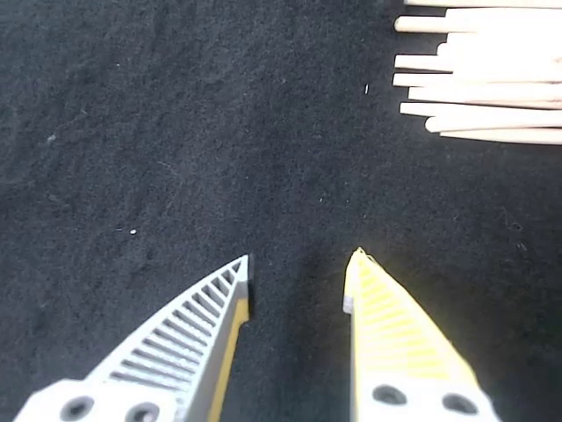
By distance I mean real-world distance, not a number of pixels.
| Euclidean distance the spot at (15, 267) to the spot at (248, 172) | 108 millimeters |
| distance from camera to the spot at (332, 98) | 166 millimeters |
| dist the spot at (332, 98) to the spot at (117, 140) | 96 millimeters |
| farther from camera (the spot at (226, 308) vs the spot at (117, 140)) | the spot at (117, 140) |
